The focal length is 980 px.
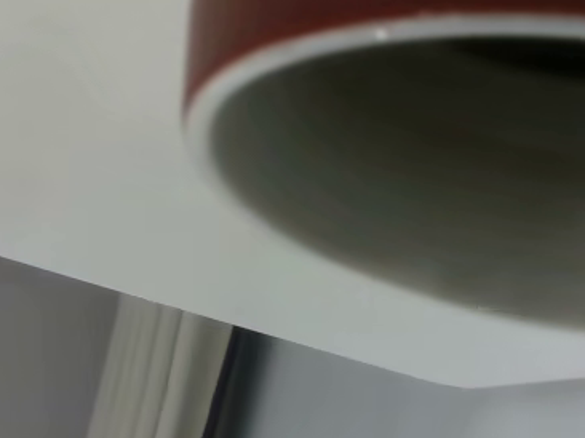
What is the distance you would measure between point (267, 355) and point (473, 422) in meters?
0.340

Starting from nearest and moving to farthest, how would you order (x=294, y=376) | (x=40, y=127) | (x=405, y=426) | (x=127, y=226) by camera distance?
(x=40, y=127) → (x=127, y=226) → (x=405, y=426) → (x=294, y=376)

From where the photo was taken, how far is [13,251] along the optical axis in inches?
21.37

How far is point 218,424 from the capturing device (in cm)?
101.6

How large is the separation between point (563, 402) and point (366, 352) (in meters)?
0.139

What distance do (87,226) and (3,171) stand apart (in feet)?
0.193

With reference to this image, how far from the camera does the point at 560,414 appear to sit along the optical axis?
2.092 feet

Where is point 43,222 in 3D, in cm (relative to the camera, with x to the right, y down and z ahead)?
(-12.4, 0.2, 48.8)

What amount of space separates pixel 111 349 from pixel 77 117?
76.3 cm

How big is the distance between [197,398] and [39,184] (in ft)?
1.785

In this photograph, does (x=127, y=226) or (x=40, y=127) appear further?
(x=127, y=226)

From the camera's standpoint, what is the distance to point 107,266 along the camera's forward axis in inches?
21.00

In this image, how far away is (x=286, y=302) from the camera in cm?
54.4

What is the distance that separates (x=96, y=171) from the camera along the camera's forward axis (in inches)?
16.38

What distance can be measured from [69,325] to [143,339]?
8.53 inches

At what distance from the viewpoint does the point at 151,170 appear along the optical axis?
0.406 meters

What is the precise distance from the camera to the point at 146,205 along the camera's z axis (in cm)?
44.2

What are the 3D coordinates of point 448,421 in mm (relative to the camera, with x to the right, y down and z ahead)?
(118, 153, 733)

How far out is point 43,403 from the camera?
1157 millimetres

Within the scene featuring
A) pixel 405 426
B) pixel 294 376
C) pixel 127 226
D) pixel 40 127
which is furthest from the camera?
pixel 294 376

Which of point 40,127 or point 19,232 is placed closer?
point 40,127

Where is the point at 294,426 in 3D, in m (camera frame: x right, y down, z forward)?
(0.002, 0.198, 0.923)

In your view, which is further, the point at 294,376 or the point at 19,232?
the point at 294,376
